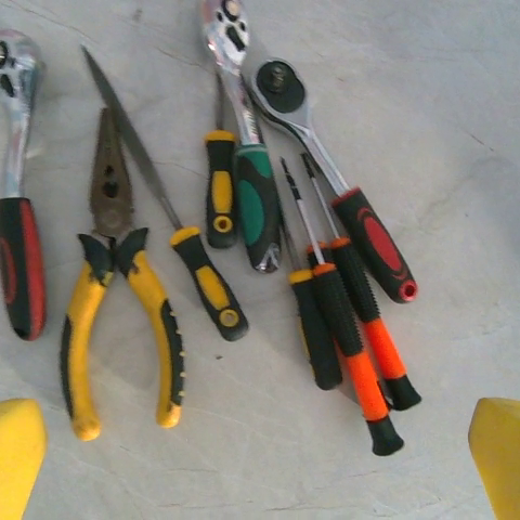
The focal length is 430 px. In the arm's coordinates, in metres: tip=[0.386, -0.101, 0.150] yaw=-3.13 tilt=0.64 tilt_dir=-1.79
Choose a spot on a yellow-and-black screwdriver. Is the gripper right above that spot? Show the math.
Yellow-and-black screwdriver: at (220, 141)
Going straight down, the gripper lands at: (213, 370)
Offset right in the picture ≈ 0.001 m
Offset up in the picture ≈ 0.117 m
Picture right, in the arm's axes = (cos(yaw), sin(yaw)) = (cos(-3.13), sin(-3.13)) = (-1.000, -0.012)
Picture up, in the arm's axes = (-sin(yaw), cos(yaw)) = (0.012, -1.000)
Move = offset right × picture right + offset up × picture up = 0.001 × (-1.000, -0.012) + 0.117 × (0.012, -1.000) = (0.000, -0.117) m
New position = tip + move = (0.386, -0.101) + (0.000, -0.117) = (0.386, -0.218) m
Length of the move = √(0.000² + (-0.117)²) = 0.117 m
Lined up (within 0.02 m)? 0.117 ≥ 0.02, so no
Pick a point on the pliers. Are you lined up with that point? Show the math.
Pliers: at (112, 194)
Going straight down, the gripper lands at: (213, 370)
Offset right in the picture ≈ -0.053 m
Offset up in the picture ≈ 0.088 m
Picture right, in the arm's axes = (cos(yaw), sin(yaw)) = (cos(-3.13), sin(-3.13)) = (-1.000, -0.012)
Picture up, in the arm's axes = (-sin(yaw), cos(yaw)) = (0.012, -1.000)
Move = offset right × picture right + offset up × picture up = -0.053 × (-1.000, -0.012) + 0.088 × (0.012, -1.000) = (0.054, -0.087) m
New position = tip + move = (0.386, -0.101) + (0.054, -0.087) = (0.440, -0.188) m
Length of the move = √(0.054² + (-0.087)²) = 0.102 m
Lined up (within 0.02 m)? 0.102 ≥ 0.02, so no
